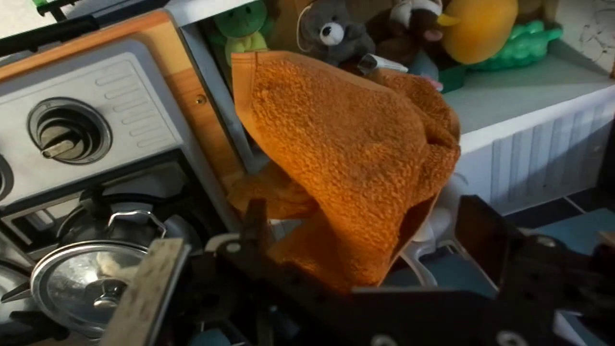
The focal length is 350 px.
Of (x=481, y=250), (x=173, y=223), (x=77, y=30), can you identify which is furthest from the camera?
(x=173, y=223)

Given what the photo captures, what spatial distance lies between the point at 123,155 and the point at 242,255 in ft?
0.560

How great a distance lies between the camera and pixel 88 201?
0.780 feet

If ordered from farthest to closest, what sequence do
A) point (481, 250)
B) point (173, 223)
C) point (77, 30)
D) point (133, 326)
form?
1. point (173, 223)
2. point (77, 30)
3. point (481, 250)
4. point (133, 326)

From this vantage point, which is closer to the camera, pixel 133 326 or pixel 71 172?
pixel 133 326

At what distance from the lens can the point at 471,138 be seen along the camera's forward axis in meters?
0.299

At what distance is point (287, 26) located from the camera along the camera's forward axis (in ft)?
0.953

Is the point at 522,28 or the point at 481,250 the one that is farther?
the point at 522,28

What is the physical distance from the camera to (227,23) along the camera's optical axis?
0.837 ft

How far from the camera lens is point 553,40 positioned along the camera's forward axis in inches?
13.56

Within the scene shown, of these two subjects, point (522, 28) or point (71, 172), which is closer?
point (71, 172)

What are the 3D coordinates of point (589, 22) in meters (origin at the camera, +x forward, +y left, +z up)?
(0.306, -0.244, 0.132)

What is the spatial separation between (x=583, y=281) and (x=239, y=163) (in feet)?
0.698

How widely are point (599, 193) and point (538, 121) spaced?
12.4 centimetres

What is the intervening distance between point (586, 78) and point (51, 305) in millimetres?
460

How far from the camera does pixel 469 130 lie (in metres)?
0.299

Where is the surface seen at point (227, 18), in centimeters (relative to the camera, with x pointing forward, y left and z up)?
(25.3, 5.8, 11.2)

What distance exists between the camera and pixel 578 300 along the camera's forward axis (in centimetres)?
10.0

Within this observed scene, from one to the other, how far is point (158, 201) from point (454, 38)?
27.7 cm

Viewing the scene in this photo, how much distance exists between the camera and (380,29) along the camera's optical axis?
0.306 m

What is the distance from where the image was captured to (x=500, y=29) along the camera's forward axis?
301 mm

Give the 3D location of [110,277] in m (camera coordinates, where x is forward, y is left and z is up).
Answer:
(0.245, 0.137, -0.072)

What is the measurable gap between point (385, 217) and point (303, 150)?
43 millimetres
